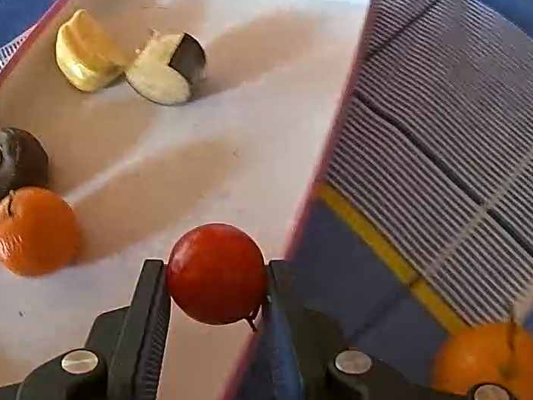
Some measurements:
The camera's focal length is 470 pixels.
For the red fruit @ (x=218, y=268) to get to the dark fruit @ (x=12, y=162), it must be dragged across the image to the left.
In the frame, the dark fruit @ (x=12, y=162) relative to the pink-rimmed tray @ (x=142, y=172) is on the left.
In distance from the camera, the pink-rimmed tray @ (x=142, y=172) compared with the red fruit @ (x=218, y=268) is farther.
